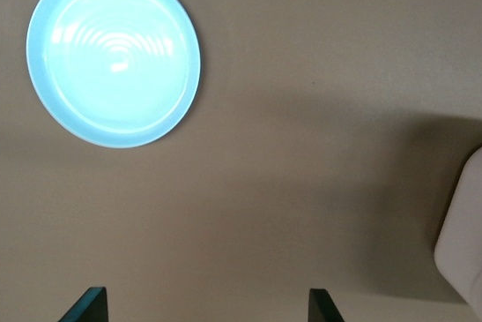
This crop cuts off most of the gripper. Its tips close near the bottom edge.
- How far past the fingertips, in the pointing direction, is the blue plate at <114, 55>? Give it in centimetres. No need to be exact.
- 23 cm
- How far laterally do the gripper fingers have to travel to be aligned with the blue plate at <114, 55>? Give it in centimetres. No need to be exact.
- 12 cm left
